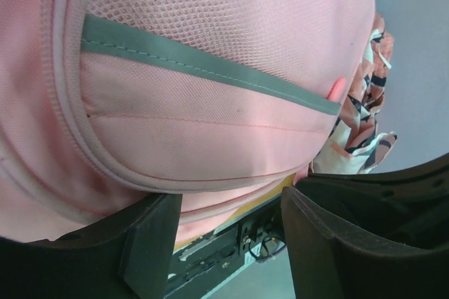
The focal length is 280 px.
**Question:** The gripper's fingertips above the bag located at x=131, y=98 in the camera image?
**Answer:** No.

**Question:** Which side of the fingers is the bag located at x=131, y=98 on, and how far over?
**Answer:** Estimate: 3.3 centimeters left.

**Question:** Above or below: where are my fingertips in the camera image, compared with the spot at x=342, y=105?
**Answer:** In the camera image, the fingertips are below the spot at x=342, y=105.

